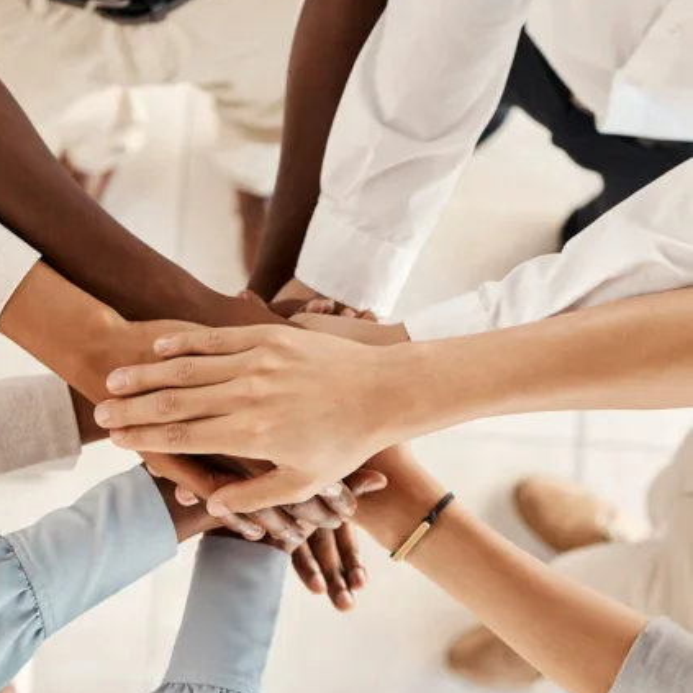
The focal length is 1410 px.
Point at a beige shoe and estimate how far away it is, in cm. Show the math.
Pixel: (564, 513)
Edges: (515, 493), (615, 534)
Apparent size = √((615 - 515)² + (534 - 493)²) = 108 px
Real size ≈ 15.0 cm
Distance = focal length · real size / apparent size = 1410 · 15.0 / 108 = 195.8 cm
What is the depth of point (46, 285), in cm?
138.8
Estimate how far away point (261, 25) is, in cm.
167.6
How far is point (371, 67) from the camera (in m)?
1.44
